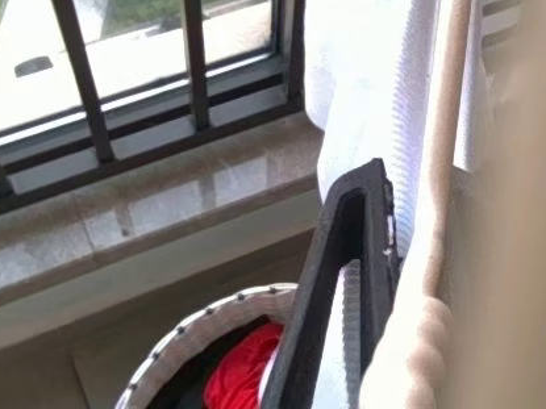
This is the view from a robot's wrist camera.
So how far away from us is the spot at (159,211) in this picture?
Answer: 116.6 centimeters.
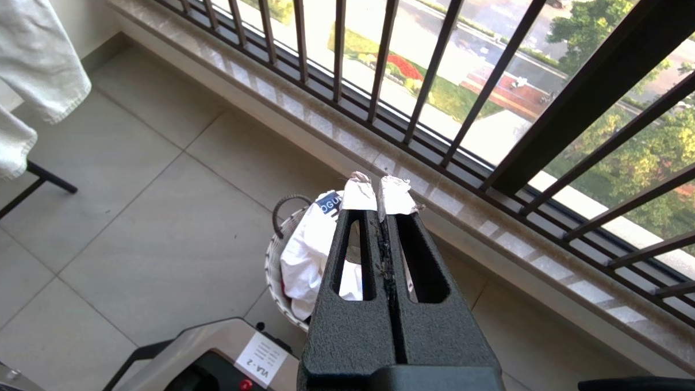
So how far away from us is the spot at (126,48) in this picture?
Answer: 154.5 centimeters.
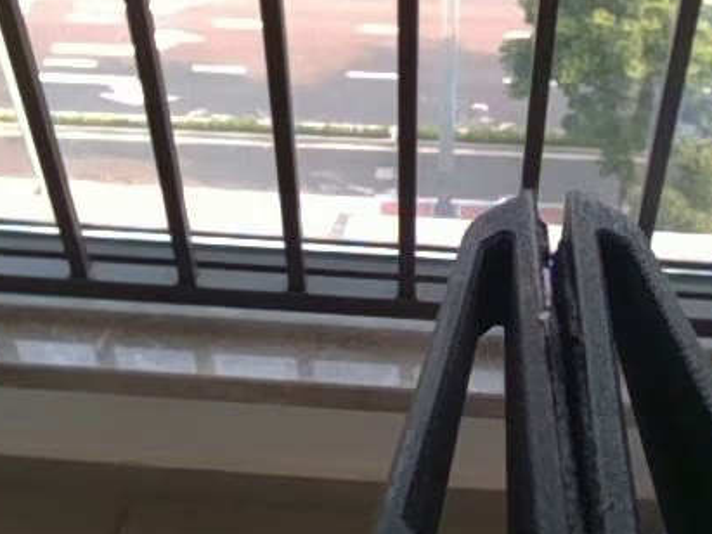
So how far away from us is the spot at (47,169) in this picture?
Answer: 129.1 centimeters.
